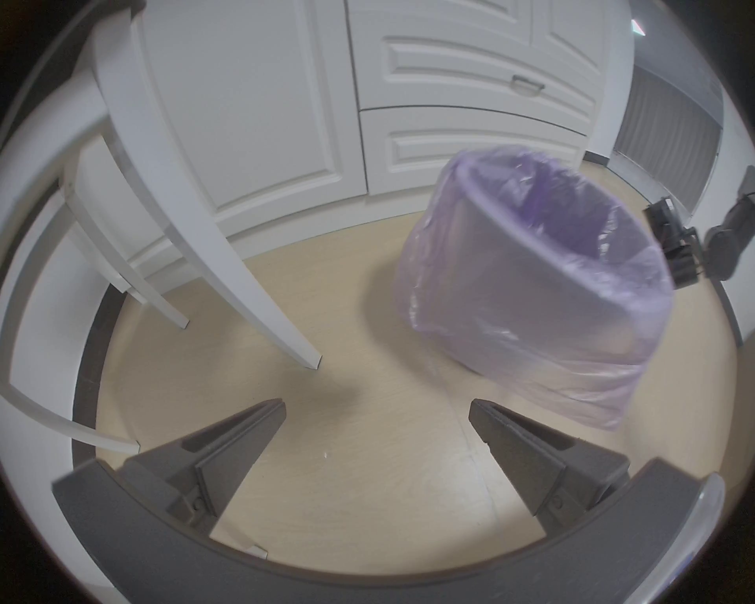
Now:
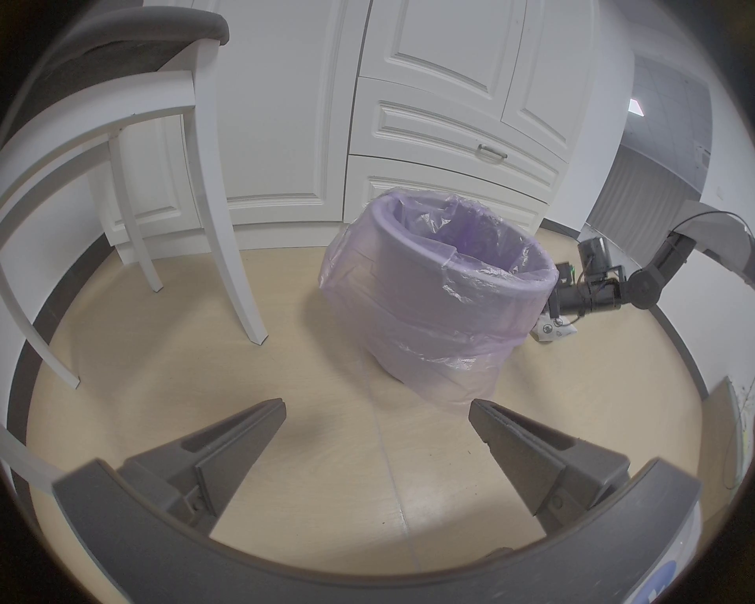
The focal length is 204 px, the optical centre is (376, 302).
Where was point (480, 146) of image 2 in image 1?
[514, 77]
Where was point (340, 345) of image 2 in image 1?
[407, 350]
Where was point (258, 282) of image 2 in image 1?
[291, 289]
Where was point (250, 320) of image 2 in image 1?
[301, 353]
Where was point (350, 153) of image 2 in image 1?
[362, 109]
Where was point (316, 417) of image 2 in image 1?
[400, 439]
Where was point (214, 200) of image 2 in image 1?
[204, 244]
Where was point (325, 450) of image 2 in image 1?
[416, 470]
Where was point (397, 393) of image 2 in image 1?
[478, 394]
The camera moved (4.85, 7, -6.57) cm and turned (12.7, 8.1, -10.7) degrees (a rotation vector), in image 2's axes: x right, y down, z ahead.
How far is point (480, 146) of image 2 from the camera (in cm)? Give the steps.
In image 1: (514, 77)
Lens distortion: too large to triangulate
Depth by eye ≈ 43.7 cm
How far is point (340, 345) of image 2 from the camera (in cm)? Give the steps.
In image 1: (407, 350)
Lens distortion: small
Without the rotation = (407, 350) rotated by (-12.7, -8.1, 10.7) degrees = (365, 403)
Shift in y = 403 - 345 = 58 px
Pixels from centre = 403 - 302 = 101 px
Depth = (focal length × move down - pixels from centre × move ahead) / shift = (204 × 7 - 101 × (-6.57)) / 58 = (1428 - (-663.57)) / 58 = 2091.57 / 58 = 36.1 cm
